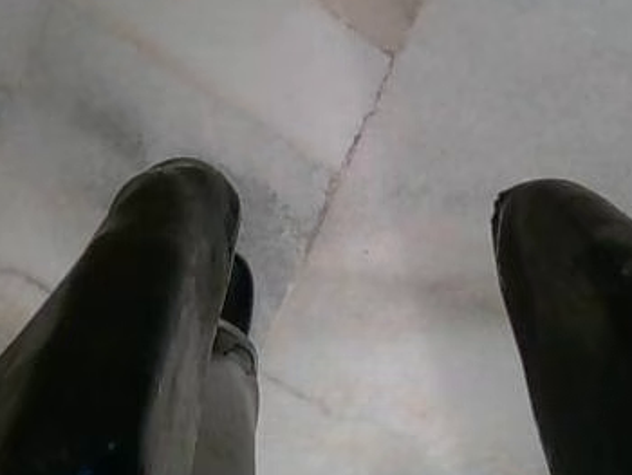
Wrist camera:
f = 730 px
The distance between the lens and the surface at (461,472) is 70 cm.
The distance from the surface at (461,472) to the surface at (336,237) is 25 cm.
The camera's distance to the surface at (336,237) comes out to 67 cm.
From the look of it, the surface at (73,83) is 63 cm from the camera.
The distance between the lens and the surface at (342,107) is 65 cm.
